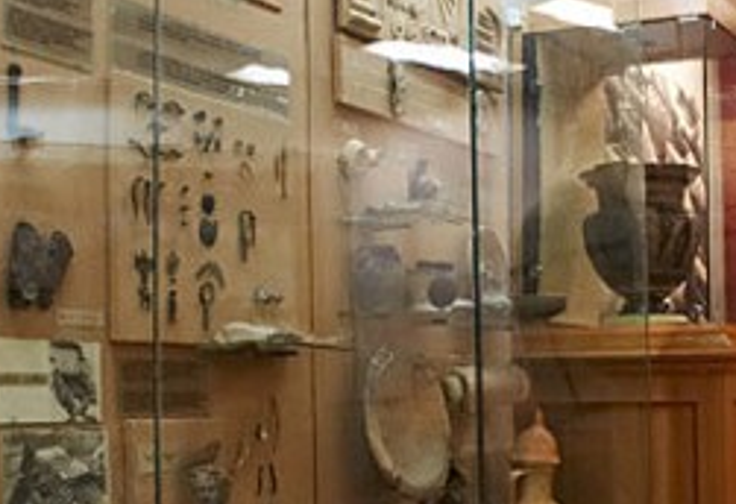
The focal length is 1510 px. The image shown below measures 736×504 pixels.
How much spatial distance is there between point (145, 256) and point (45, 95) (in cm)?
30

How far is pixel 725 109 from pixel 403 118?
2141 millimetres

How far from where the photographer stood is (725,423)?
12.2 ft

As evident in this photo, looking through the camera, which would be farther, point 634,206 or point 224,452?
point 634,206

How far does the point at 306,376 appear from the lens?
2899 mm

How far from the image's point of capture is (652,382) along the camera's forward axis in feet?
12.4

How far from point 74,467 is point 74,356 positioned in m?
0.17

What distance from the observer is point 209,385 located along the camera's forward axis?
265 cm

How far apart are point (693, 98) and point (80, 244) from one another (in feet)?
8.87

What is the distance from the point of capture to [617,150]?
390 cm

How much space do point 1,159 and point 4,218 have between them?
9 centimetres

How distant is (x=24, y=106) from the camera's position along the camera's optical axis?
231 centimetres

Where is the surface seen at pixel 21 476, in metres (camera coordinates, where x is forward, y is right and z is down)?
(2.25, -0.50, 0.33)

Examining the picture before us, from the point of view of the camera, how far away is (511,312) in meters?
3.45

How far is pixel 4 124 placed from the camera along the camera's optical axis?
2.28m

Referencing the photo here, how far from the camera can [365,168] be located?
10.2ft

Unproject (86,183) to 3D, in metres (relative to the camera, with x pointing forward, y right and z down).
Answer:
(2.39, -0.43, -0.11)

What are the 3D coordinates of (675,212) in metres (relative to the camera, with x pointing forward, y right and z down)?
(4.06, 0.84, -0.11)

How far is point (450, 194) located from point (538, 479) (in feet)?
2.42

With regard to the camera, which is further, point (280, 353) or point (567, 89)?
point (567, 89)

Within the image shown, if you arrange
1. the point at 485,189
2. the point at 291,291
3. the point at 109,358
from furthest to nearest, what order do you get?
the point at 485,189, the point at 291,291, the point at 109,358

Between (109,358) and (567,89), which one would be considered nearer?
(109,358)

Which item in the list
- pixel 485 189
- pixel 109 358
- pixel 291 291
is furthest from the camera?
pixel 485 189
